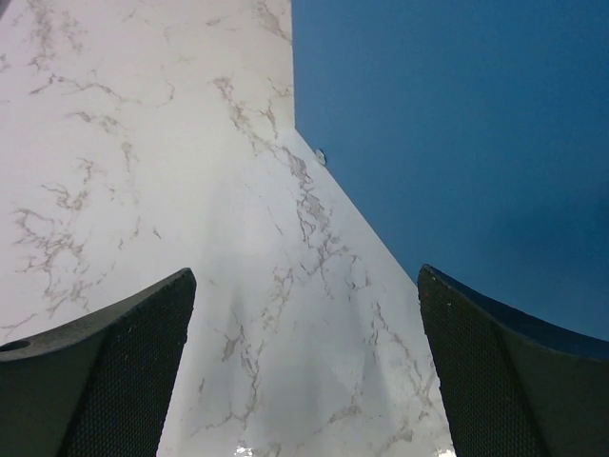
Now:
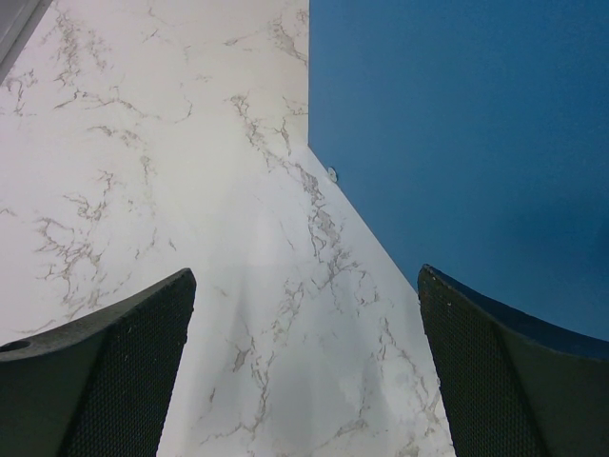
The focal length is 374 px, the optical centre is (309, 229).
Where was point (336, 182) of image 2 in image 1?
[324, 165]
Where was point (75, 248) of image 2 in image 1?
[56, 240]
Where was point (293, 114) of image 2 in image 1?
[279, 96]
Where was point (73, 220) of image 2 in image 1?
[53, 210]
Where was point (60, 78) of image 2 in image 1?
[34, 62]
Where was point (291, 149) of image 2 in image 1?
[278, 132]
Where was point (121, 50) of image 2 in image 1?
[97, 32]
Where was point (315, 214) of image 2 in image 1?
[303, 198]
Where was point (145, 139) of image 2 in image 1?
[125, 125]
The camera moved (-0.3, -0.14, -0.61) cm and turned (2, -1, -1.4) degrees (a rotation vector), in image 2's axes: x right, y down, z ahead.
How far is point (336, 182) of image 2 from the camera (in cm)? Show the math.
Same point in image 1: (324, 165)
Lens distortion: small
With the camera's turn undone = (324, 165) rotated by (-2, 1, 1.4) degrees = (332, 179)
Disparity in x = 332 − 336 = -4 px, too small to triangulate
Depth ≈ 25.3 cm
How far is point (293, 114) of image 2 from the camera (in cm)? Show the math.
Same point in image 1: (279, 96)
Lens distortion: small
With the camera's turn undone = (279, 96) rotated by (-2, 1, 1.4) degrees = (289, 110)
Disparity in x = 289 − 293 = -4 px, too small to triangulate
Depth ≈ 28.6 cm
